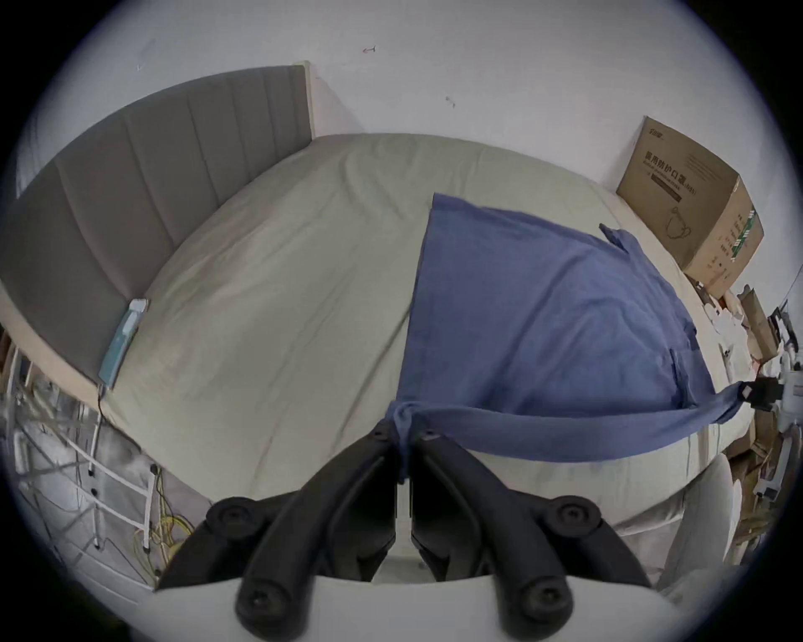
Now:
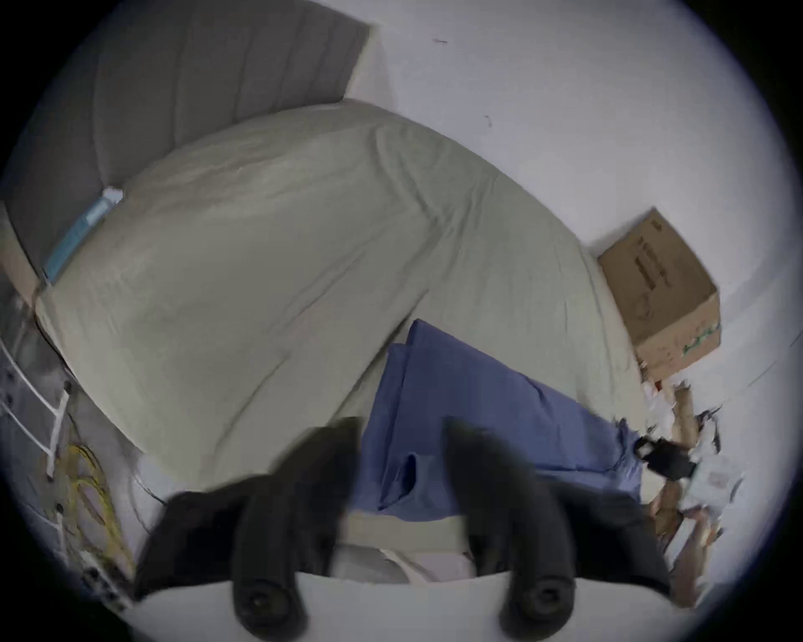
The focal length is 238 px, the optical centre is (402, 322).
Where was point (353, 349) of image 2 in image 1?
[350, 369]
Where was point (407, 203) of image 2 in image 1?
[384, 218]
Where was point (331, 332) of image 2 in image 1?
[329, 360]
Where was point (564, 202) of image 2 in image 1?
[558, 147]
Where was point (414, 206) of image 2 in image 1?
[392, 218]
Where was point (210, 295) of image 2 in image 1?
[233, 358]
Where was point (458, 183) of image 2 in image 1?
[437, 175]
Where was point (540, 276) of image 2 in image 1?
[547, 234]
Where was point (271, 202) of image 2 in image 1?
[264, 267]
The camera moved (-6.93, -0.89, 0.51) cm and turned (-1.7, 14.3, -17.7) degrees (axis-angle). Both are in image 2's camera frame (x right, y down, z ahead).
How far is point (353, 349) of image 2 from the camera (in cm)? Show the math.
In image 1: (350, 369)
Lens distortion: small
Without the rotation = (350, 369) rotated by (1.7, -14.3, 17.7) degrees = (272, 337)
Parallax in x = 272 - 353 = -81 px
Pixels from centre = 272 - 402 = -130 px
Depth = (focal length * move right - pixels from centre * move ahead) / parallax = (238 * (-6.93) - (-130) * 0.51) / (-81) = (-1649.34 - (-66.3)) / (-81) = -1583.04 / (-81) = 19.5 cm
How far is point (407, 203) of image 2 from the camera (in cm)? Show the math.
In image 1: (384, 218)
Lens distortion: too large to triangulate
Depth by eye ≈ 34.1 cm
